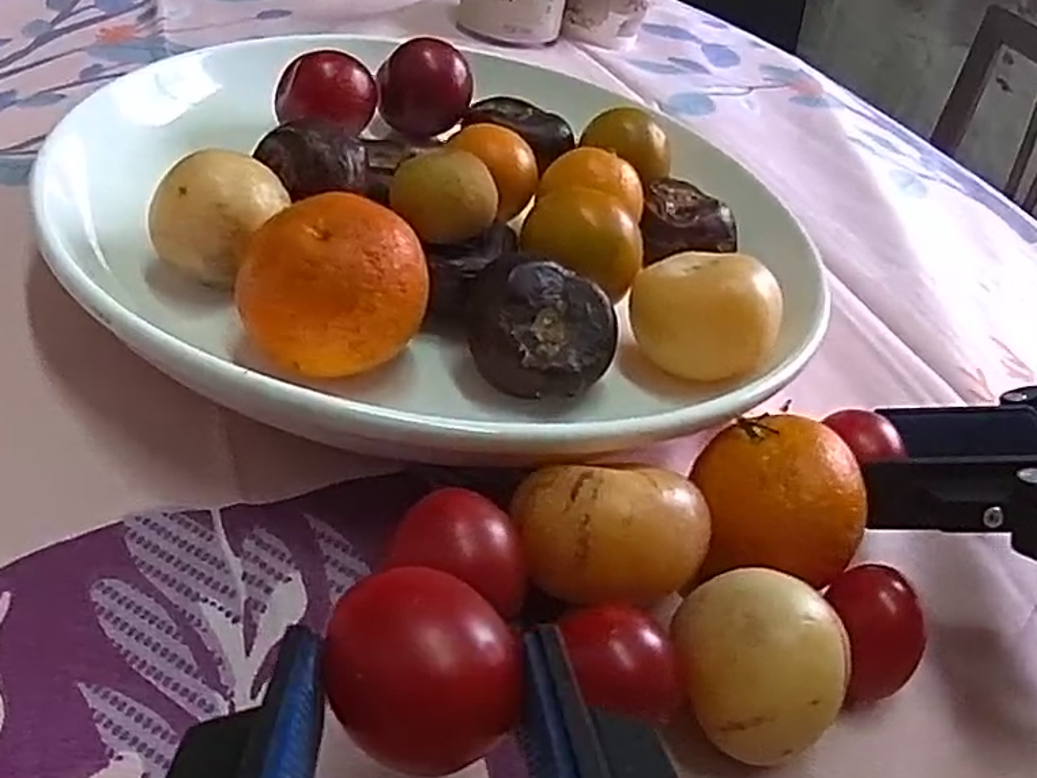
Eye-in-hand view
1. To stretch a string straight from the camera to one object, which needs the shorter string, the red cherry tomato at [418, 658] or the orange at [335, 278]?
the red cherry tomato
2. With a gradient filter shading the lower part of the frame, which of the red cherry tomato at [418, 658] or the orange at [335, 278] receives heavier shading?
the red cherry tomato
